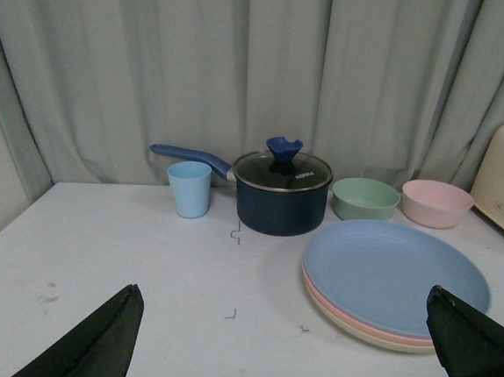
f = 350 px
**How much lateral travel brings the tool tip in line with the blue plate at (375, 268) (centimeters)? No need to be exact.**
18 to the right

**How much does the wrist need to advance for the fingertips to be even with the blue plate (centimeters)? No need to be exact.**
31

